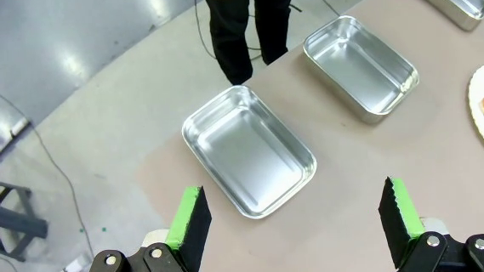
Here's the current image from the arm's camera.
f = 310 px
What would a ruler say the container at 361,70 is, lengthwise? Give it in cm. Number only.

18.8

